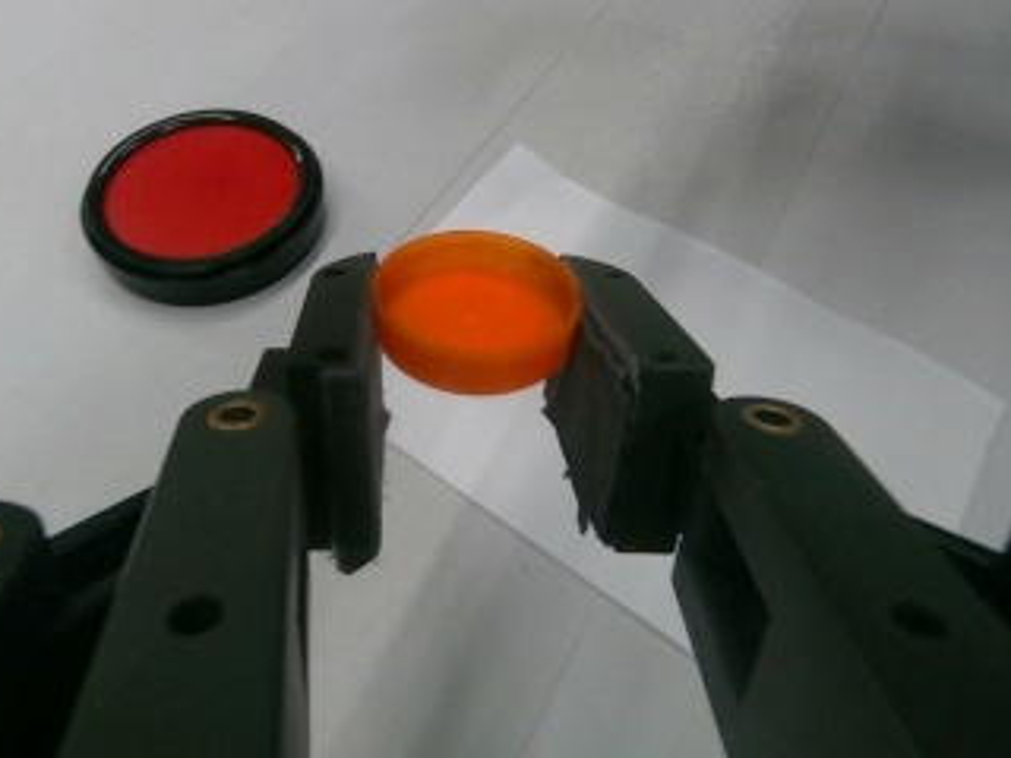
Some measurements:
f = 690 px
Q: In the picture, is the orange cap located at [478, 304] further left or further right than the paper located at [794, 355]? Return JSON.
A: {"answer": "left"}
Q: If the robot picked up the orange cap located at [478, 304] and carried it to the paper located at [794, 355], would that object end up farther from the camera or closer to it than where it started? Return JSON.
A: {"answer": "farther"}
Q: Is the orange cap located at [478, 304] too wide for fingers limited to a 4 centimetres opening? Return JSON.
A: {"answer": false}
